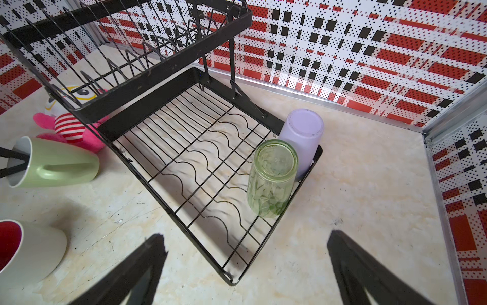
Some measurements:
**If the gripper and the lilac plastic tumbler were listed in the camera's left-to-right order, would the lilac plastic tumbler come first?**
no

**If grasping right here misses the lilac plastic tumbler, was the gripper too far to the right or left in the camera view?**
left

